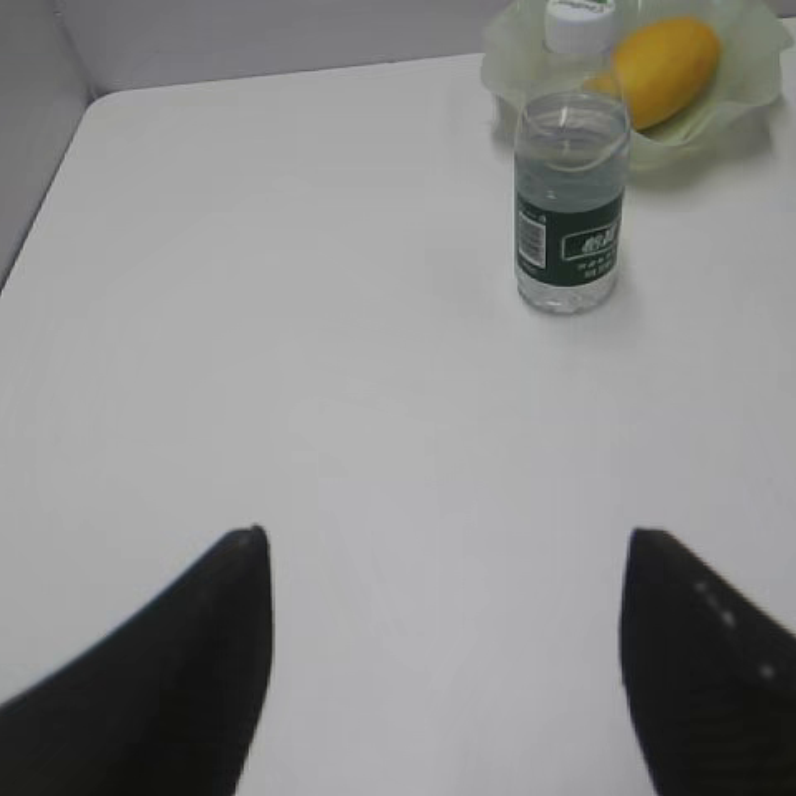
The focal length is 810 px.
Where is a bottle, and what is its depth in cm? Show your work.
Position in the image: (574, 133)
Edges: (514, 156), (627, 156)
Span in pixels = 627 - 514 = 113 px
Physical span ~ 5.6 cm
Distance from the camera = focal length * physical span / span in pixels = 810 * 5.6 / 113 = 40.1 cm
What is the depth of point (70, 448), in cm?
44.5
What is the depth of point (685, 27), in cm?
57.8
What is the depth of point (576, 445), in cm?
41.4
